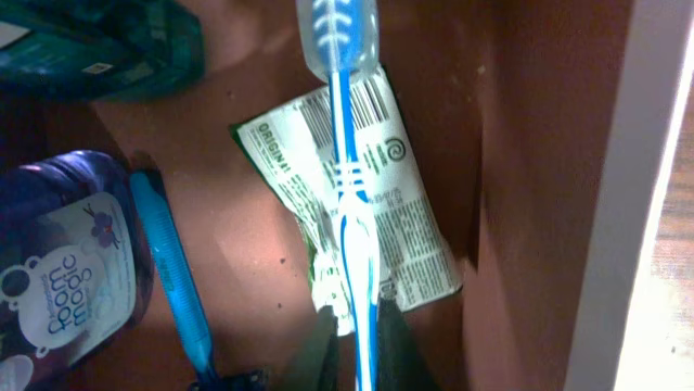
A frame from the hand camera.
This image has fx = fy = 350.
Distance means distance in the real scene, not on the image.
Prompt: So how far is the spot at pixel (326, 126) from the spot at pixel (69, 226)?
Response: 9.3 centimeters.

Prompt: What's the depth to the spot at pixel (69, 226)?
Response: 11.7 centimeters.

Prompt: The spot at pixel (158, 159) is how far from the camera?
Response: 15.6 centimeters.

